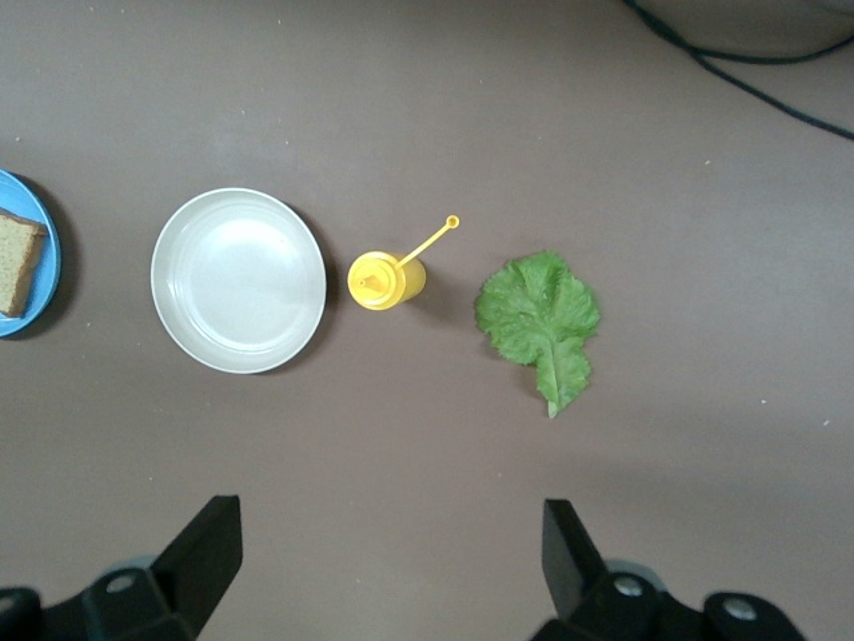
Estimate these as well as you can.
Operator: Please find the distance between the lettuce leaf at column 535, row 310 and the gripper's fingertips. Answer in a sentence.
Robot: The gap from the gripper tips to the lettuce leaf at column 535, row 310 is around 38.6 centimeters.
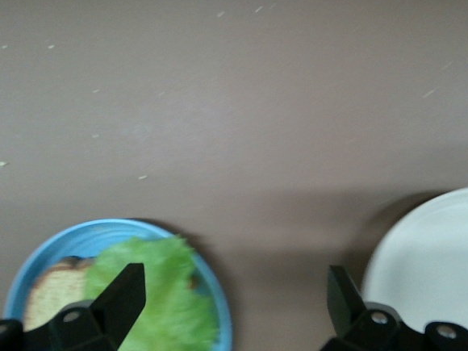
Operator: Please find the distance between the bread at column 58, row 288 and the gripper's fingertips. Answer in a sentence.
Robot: The gap from the gripper tips to the bread at column 58, row 288 is around 20.4 centimeters.
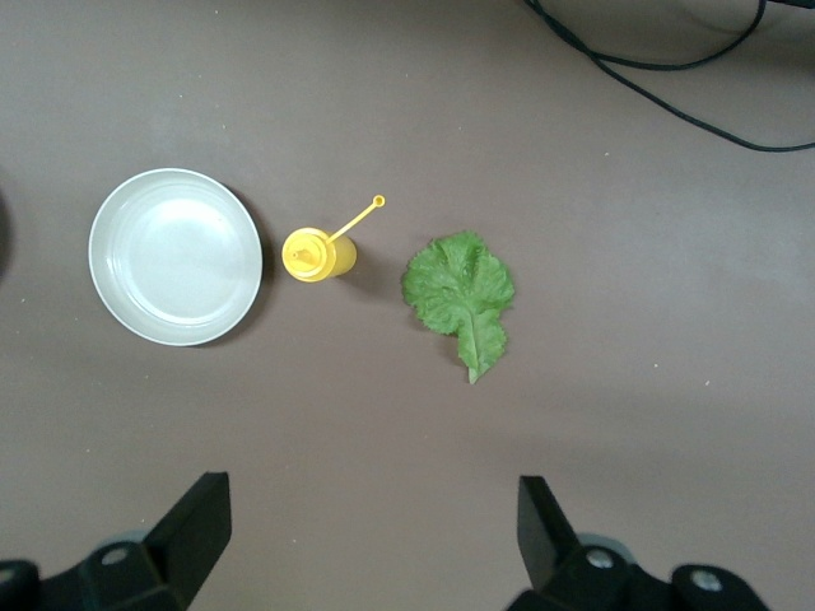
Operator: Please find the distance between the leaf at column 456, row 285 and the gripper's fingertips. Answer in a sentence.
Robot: The gap from the gripper tips to the leaf at column 456, row 285 is around 39.9 centimeters.
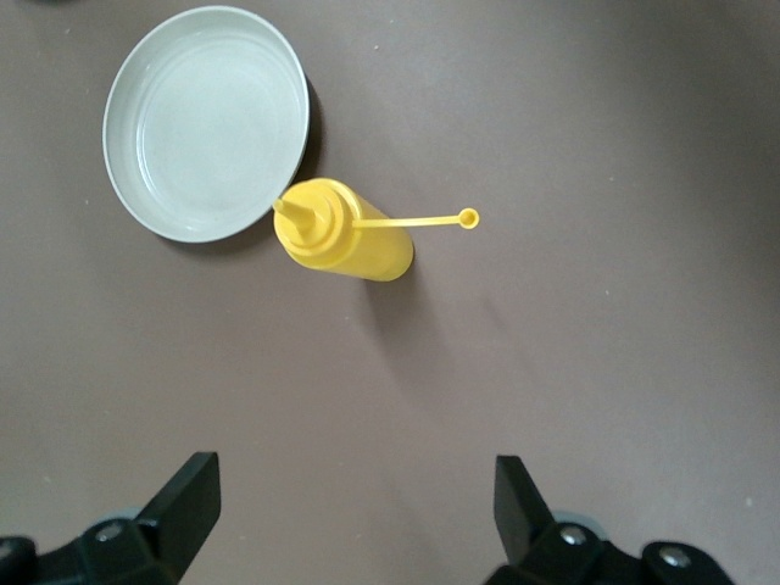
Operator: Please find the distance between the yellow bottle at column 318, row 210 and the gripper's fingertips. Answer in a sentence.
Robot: The gap from the gripper tips to the yellow bottle at column 318, row 210 is around 12.4 centimeters.
